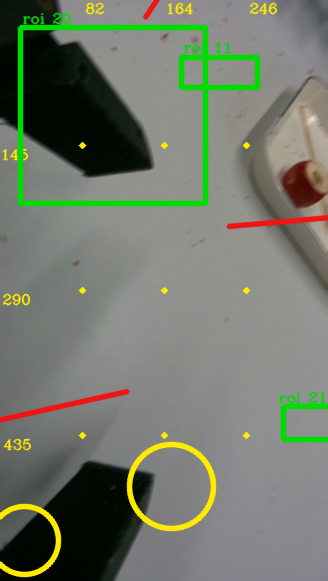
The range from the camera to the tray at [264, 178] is 7.3 inches.
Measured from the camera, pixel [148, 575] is 4.4 inches away.
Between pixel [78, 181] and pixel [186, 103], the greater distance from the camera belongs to pixel [186, 103].
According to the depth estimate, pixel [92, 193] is 5.1 inches from the camera.
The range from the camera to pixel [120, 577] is 4.2 inches.
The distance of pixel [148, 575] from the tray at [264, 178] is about 8.1 inches.
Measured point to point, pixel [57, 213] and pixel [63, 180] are 0.6 inches apart.
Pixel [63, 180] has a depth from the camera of 4.8 inches.
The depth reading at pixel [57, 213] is 4.7 inches.
